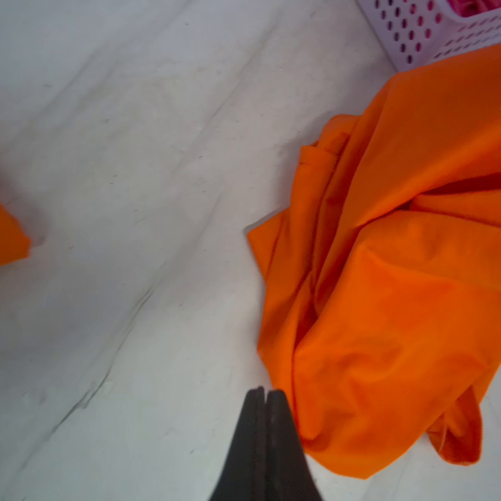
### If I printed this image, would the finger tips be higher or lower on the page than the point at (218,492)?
Higher.

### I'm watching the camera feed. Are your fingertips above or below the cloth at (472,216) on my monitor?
Below.

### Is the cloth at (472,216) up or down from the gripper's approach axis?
up

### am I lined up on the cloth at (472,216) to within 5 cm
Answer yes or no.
No.

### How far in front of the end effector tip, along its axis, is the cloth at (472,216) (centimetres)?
8.0

